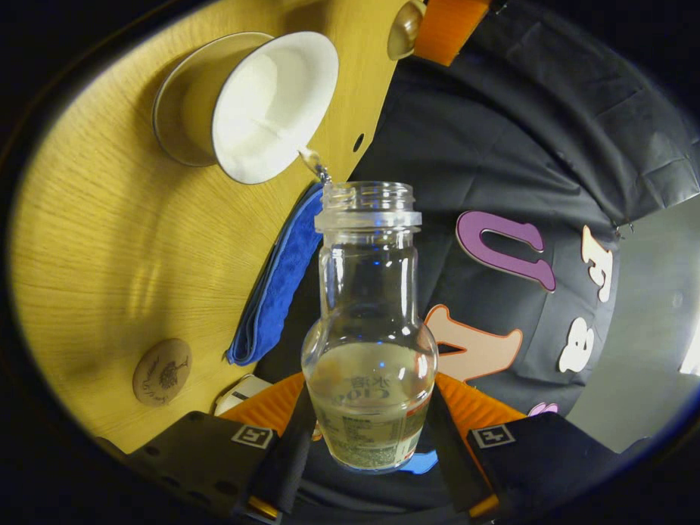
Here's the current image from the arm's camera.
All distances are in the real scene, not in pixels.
Any idea how far point (491, 257) is from point (324, 368)? Roughly is fine.

0.61 m.

Let me know the depth of point (386, 125). Roughly is fine.

0.62 m.

Now find how far point (413, 94) is from point (400, 386). Roughly is fine.

0.81 m.

Estimate how far from the lens point (324, 368) is. Roughly is fine.

0.09 m.

